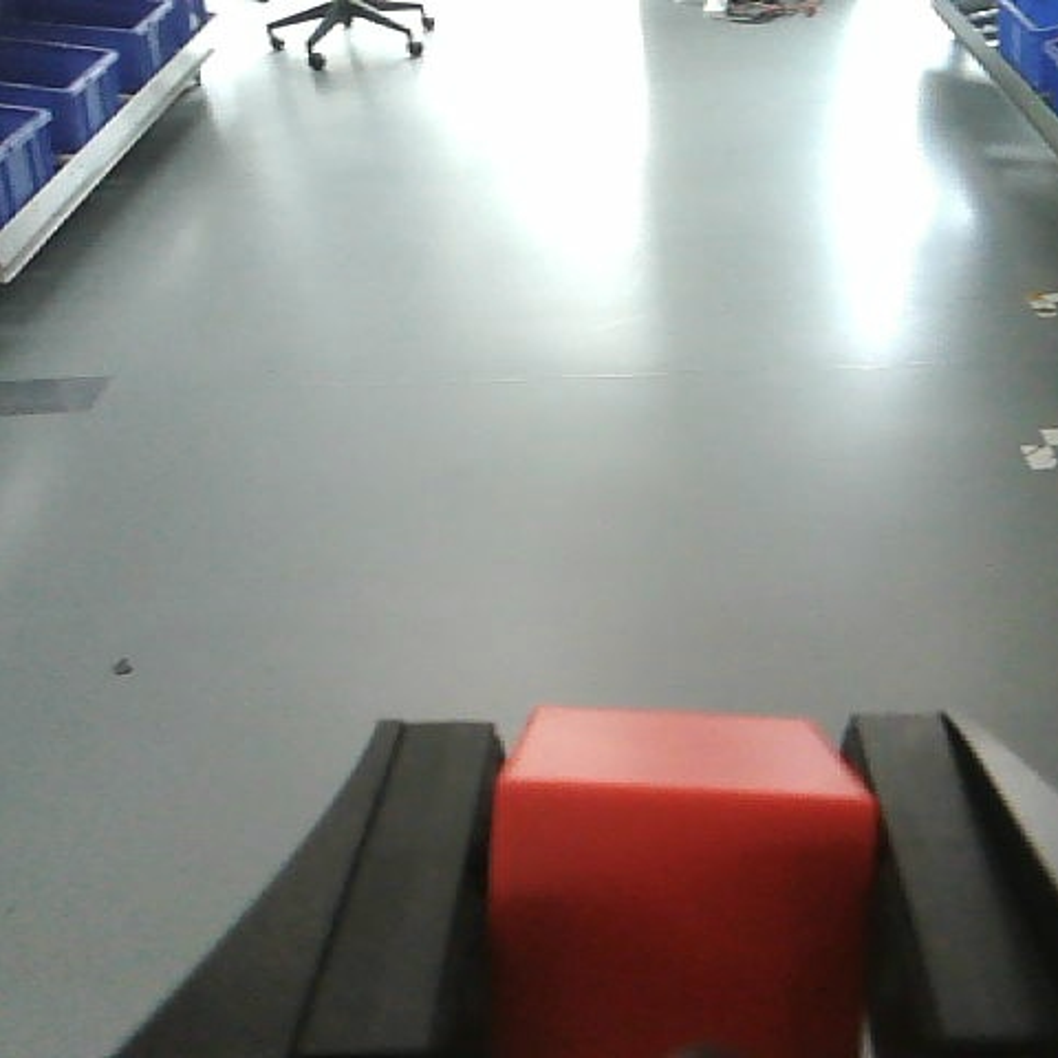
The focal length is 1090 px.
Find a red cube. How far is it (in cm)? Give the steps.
Position in the image: (684, 854)
Edges: (490, 882), (869, 882)
Apparent size = 869 − 490 = 379 px
True size ≈ 3.3 cm
Distance from the camera = focal length × true size ÷ apparent size = 1090 × 3.3 ÷ 379 = 9.5 cm
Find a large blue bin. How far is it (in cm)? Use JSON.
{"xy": [62, 78], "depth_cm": 279.1}
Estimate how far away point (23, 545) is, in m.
1.794
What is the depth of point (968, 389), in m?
2.042
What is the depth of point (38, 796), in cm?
139.0
